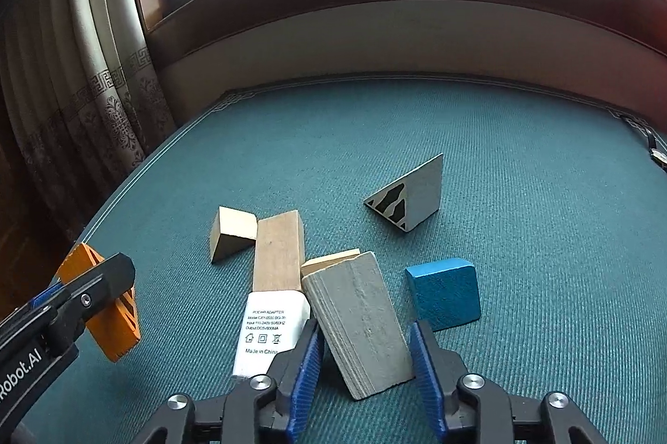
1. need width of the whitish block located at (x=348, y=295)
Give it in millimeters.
29
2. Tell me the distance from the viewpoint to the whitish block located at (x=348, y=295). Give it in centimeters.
11
